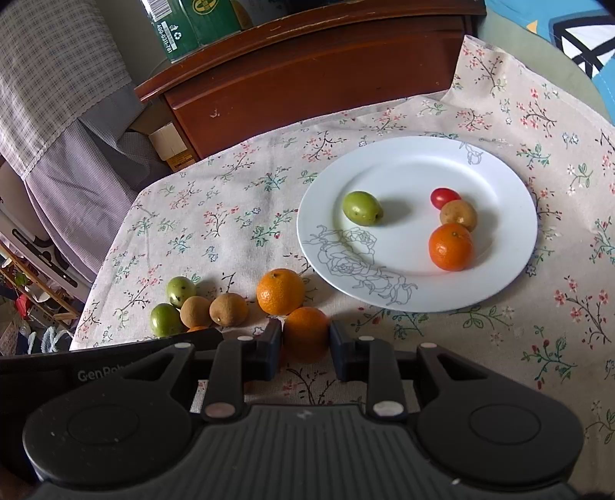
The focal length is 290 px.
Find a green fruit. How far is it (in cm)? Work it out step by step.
Position in the image: (361, 208)
Opposite edges: (342, 198), (381, 218)
Span in pixels = √((381 - 342)² + (218 - 198)²) = 44 px
Physical span ≈ 3.5 cm
Distance from the camera = focal length · physical span / span in pixels = 290 · 3.5 / 44 = 23.1 cm
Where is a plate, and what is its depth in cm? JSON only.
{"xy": [419, 173], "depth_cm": 25.0}
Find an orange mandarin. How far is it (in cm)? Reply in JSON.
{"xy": [451, 247], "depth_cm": 16.5}
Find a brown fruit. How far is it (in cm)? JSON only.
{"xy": [459, 215], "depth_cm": 17.8}
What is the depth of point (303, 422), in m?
0.053
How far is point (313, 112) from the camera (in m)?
0.365
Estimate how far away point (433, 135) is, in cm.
27.4
